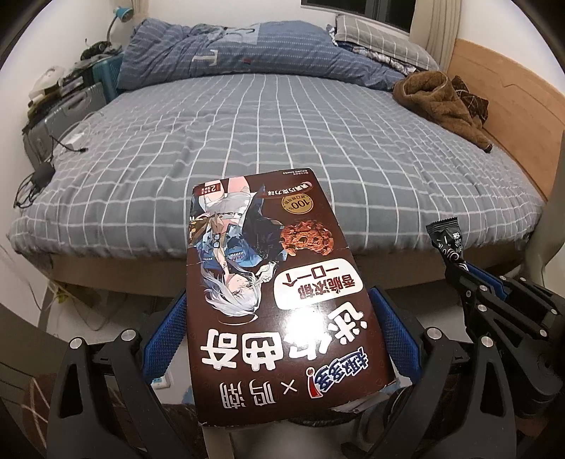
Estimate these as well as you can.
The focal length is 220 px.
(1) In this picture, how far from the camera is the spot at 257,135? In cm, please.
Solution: 37.3 cm
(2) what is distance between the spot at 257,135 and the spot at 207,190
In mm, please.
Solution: 276 mm
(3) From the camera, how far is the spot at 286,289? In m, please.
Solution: 0.098 m
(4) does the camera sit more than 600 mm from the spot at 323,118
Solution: Nope
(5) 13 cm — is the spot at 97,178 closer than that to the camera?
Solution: Nope
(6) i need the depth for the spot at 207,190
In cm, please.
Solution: 14.2 cm
